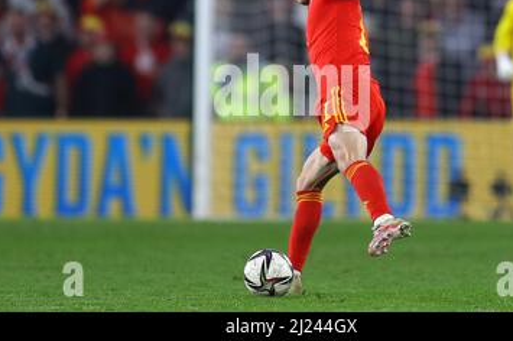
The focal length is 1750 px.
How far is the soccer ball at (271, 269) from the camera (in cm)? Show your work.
Edges: (242, 272), (293, 272)
Real size: about 25.5 cm
Size in the image = 293 - 242 = 51 px
Depth = focal length * real size / size in the image = 1750 * 25.5 / 51 = 875.0 cm
